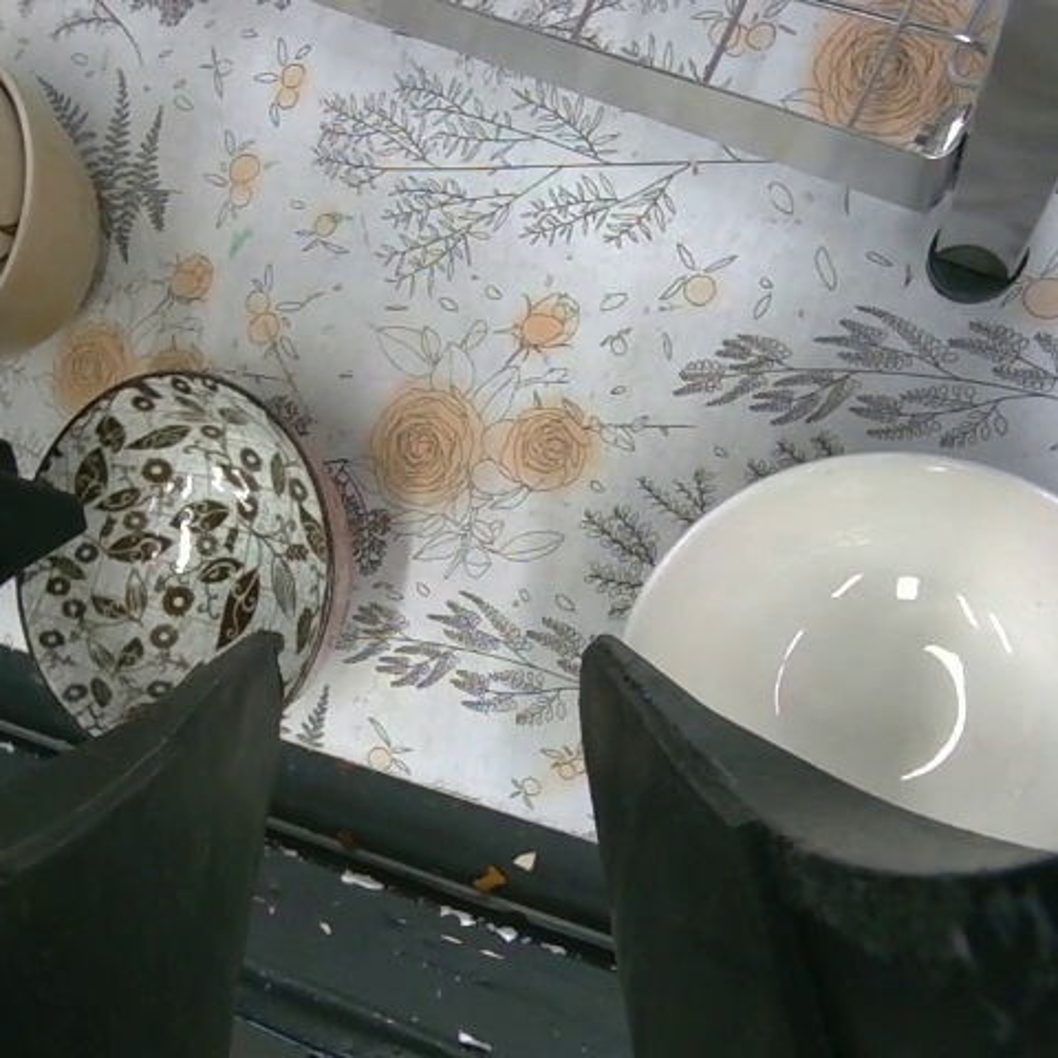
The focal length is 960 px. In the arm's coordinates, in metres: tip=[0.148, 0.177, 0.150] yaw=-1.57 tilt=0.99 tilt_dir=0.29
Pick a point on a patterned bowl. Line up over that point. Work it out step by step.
Patterned bowl: at (206, 563)
Where the gripper would land: (630, 624)
Offset right in the image ~ -0.123 m
Offset up in the image ~ 0.019 m
Image right, in the arm's axes = (cos(yaw), sin(yaw)) = (cos(-1.57), sin(-1.57)) = (0.001, -1.000)
Image up, in the arm's axes = (-sin(yaw), cos(yaw)) = (1.000, 0.001)
Move = offset right * image right + offset up * image up = -0.123 * (0.001, -1.000) + 0.019 * (1.000, 0.001) = (0.019, 0.123) m
Goal = tip + move = (0.148, 0.177) + (0.019, 0.123) = (0.167, 0.300) m
Distance to move = sqrt(0.019**2 + 0.123**2) = 0.124 m
Lined up before moving (within 0.02 m)? 0.124 >= 0.02, so no
